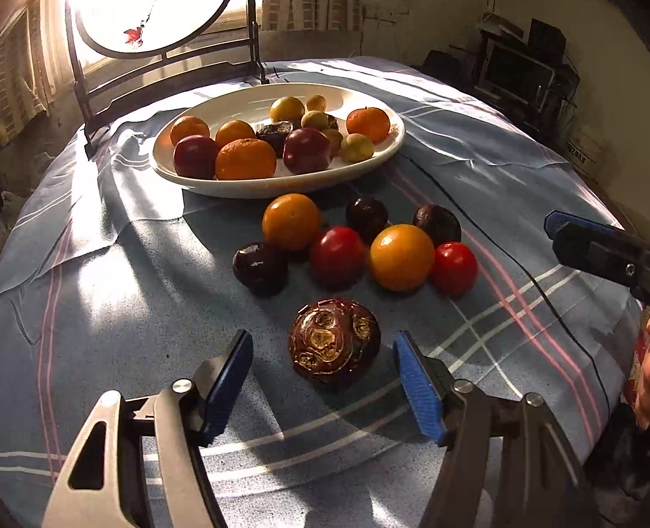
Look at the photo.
From where this photo was taken, how far away is the spot at pixel <351, 367>? 0.103 metres
the spot at pixel <133, 95> vs the spot at pixel <220, 410>, which is further away The spot at pixel <133, 95>
How far is the spot at pixel <423, 163> from where the picture was taken? 0.235 metres
Compute the depth of the spot at pixel <454, 244> in camera coordinates. 0.139 metres
From where this photo was taken, how far away is the spot at pixel <360, 160>? 0.208 metres
How far from the camera would you say the spot at pixel <175, 143> is? 0.214 metres
how far apart the spot at pixel <220, 410> and the spot at pixel <133, 95> 0.537 metres
